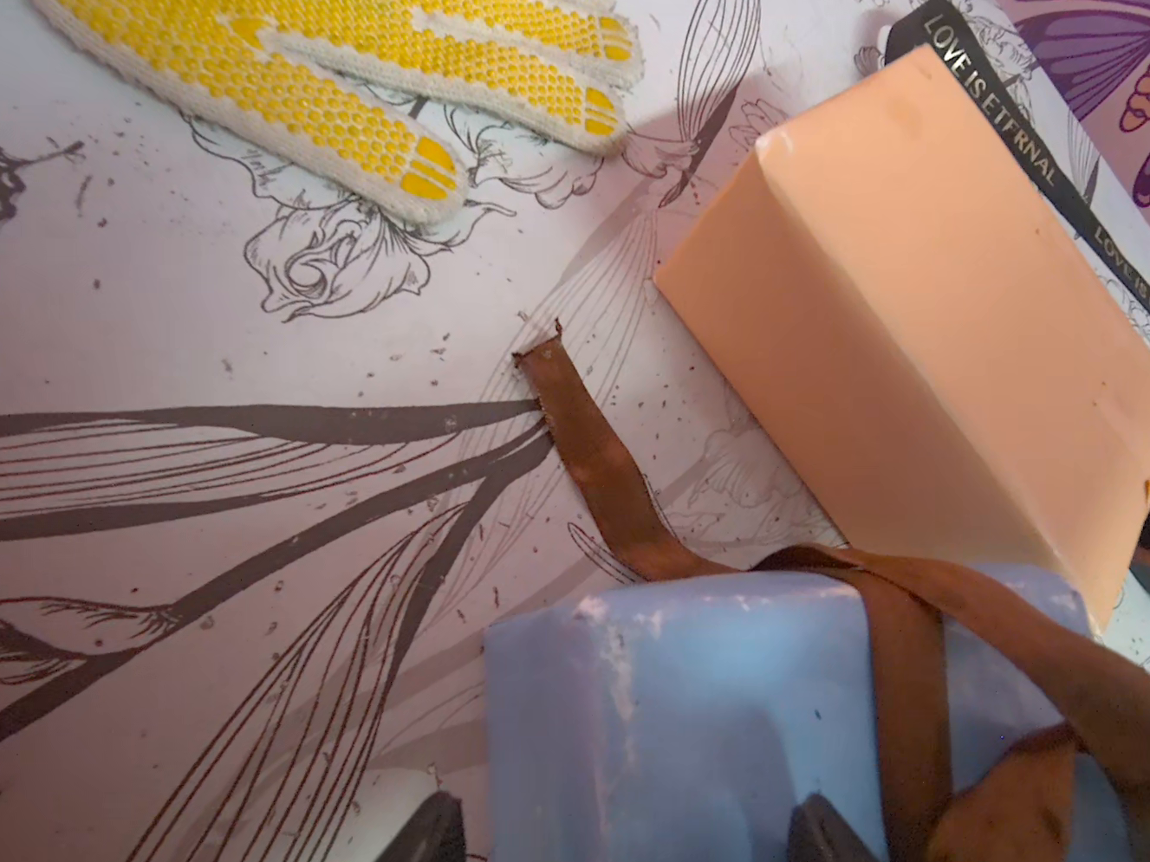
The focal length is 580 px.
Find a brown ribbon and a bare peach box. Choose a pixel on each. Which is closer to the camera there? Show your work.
Brown ribbon: pixel (978, 848), depth ≈ 9.6 cm
Bare peach box: pixel (880, 281), depth ≈ 16.9 cm
Depths: 9.6 < 16.9
Answer: brown ribbon
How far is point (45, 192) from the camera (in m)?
0.14
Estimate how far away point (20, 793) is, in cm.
11.6
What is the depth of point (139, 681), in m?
0.13
